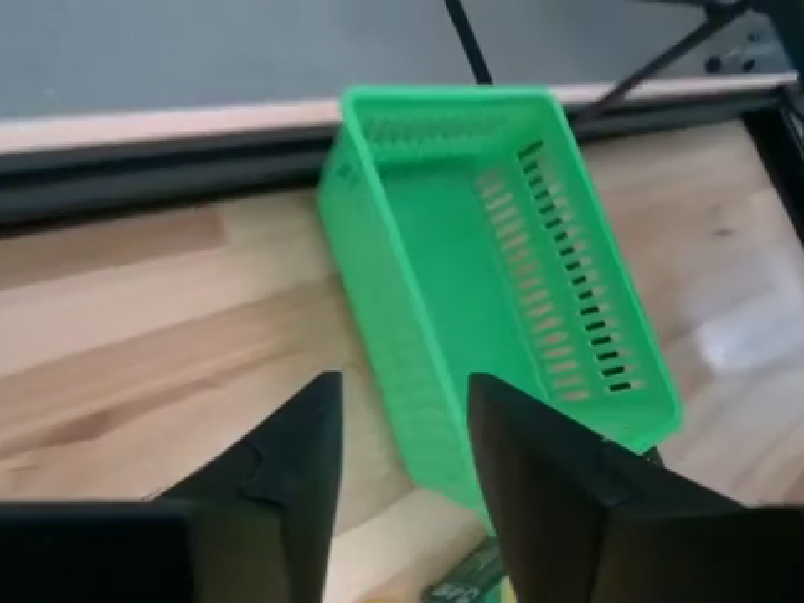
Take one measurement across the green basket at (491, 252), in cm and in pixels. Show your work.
True size ~ 11.3 cm
Edges: (358, 323), (609, 229)
Size in pixels = sqrt((609 - 358)**2 + (323 - 229)**2) = 268 px
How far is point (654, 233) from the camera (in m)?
0.349
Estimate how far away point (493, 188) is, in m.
0.264
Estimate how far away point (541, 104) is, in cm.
23.3
